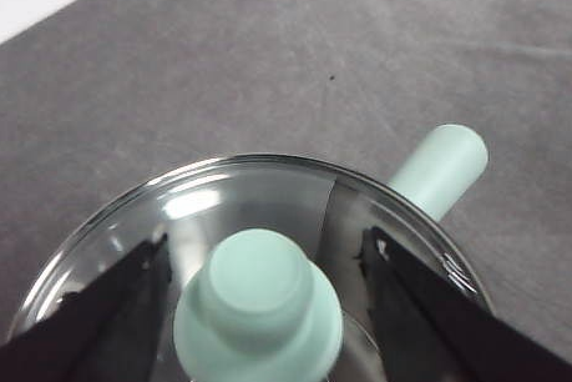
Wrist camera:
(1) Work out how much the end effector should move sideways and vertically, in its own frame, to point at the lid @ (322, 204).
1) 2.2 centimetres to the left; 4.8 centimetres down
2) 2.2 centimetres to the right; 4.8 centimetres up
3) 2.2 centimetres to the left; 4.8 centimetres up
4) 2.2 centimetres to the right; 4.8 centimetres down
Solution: 4
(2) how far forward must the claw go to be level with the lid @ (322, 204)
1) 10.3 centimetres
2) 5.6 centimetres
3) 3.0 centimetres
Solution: 1
